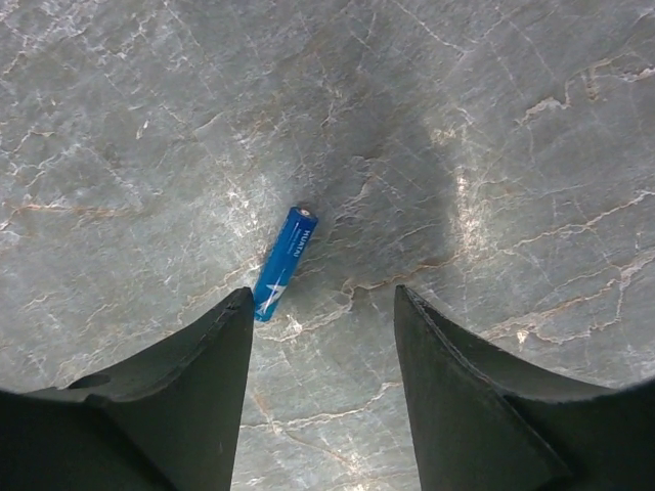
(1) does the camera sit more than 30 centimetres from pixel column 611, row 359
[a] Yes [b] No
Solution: b
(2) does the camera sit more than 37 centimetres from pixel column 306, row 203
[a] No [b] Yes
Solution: a
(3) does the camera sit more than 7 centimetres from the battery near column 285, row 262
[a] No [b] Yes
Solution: b
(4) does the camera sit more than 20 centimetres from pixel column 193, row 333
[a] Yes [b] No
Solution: b
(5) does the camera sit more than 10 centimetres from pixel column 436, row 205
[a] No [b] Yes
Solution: b
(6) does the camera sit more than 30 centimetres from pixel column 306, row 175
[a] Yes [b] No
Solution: b
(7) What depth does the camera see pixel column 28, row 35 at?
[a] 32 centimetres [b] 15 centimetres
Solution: b
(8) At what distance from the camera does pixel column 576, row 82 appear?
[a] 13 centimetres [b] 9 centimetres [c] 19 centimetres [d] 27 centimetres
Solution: a
